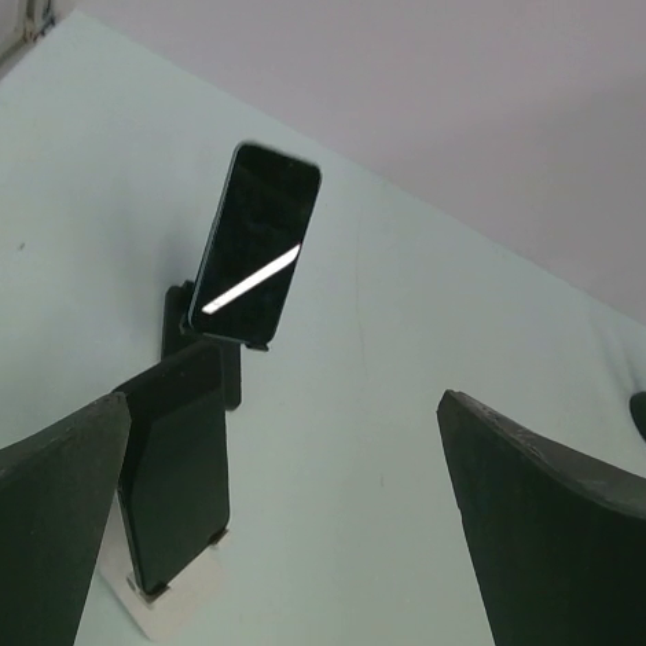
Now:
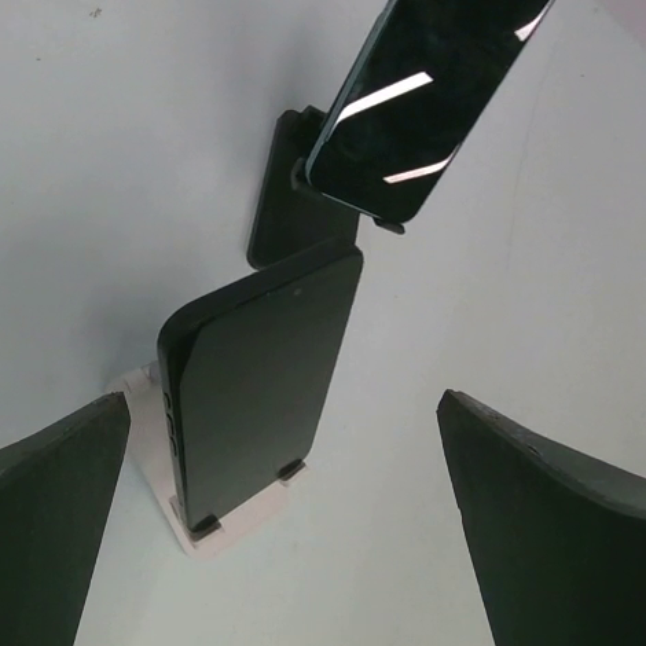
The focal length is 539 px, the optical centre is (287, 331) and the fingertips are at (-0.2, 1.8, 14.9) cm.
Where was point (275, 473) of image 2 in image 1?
[206, 540]
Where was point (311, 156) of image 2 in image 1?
[190, 308]
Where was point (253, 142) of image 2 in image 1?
[149, 312]
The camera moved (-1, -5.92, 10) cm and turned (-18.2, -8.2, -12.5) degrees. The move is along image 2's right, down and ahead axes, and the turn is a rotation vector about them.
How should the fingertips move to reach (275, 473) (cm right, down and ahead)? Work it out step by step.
Match in image 1: (206, 540)
Lens distortion: small
Corrected for the turn = (206, 540) rotated by (18.2, 8.2, 12.5) degrees = (264, 346)
Parallax in y = 346 - 473 = -127 px
Pixels from centre = 346 - 331 = 15 px
Depth = (focal length · move down - pixels from centre · move ahead) / parallax = (539 · (-5.92) - 15 · 10) / (-127) = (-3190.88 - 150) / (-127) = -3340.88 / (-127) = 26.3 cm
Right of the camera = (x - centre x) · depth / focal length = (275 - 287) · 26.3 / 539 = -0.6 cm
Down from the camera = (y - centre y) · depth / focal length = (473 - 331) · 26.3 / 539 = 6.9 cm
Offset = (right, down, depth) - fingertips = (-0.6, 6.9, 26.3) - (-0.2, 1.8, 14.9) = (-0.4, 5.1, 11.4) cm
Between the fingers? no
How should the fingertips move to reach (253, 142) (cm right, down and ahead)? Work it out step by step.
Match in image 1: (149, 312)
Lens distortion: small
Corrected for the turn = (149, 312) rotated by (18.2, 8.2, 12.5) degrees = (249, 113)
Parallax in y = 113 - 142 = -29 px
Pixels from centre = 113 - 331 = -218 px
Depth = (focal length · move down - pixels from centre · move ahead) / parallax = (539 · (-5.92) - (-218) · 10) / (-29) = (-3190.88 - (-2180)) / (-29) = -1010.88 / (-29) = 34.9 cm
Right of the camera = (x - centre x) · depth / focal length = (253 - 287) · 34.9 / 539 = -2.2 cm
Down from the camera = (y - centre y) · depth / focal length = (142 - 331) · 34.9 / 539 = -12.2 cm
Offset = (right, down, depth) - fingertips = (-2.2, -12.2, 34.9) - (-0.2, 1.8, 14.9) = (-2.0, -14.0, 20.0) cm
Between the fingers? no
